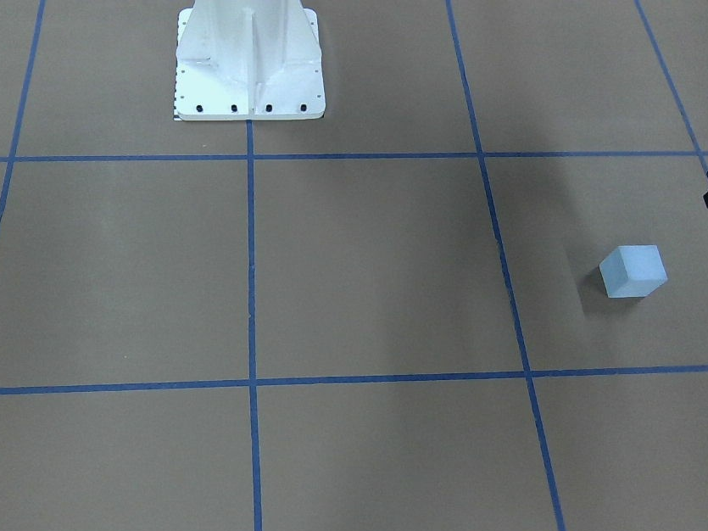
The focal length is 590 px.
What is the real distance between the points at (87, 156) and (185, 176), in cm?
16.7
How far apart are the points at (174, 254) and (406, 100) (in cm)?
51.4
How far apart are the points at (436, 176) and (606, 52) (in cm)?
47.6
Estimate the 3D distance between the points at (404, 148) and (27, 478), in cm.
78.0
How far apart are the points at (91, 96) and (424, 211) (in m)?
0.613
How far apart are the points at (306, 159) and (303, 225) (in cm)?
13.3
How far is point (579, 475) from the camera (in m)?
0.802
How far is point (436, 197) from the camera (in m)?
0.978
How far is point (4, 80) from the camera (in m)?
1.033
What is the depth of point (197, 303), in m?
0.880
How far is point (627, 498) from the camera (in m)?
0.790
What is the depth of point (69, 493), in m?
0.758
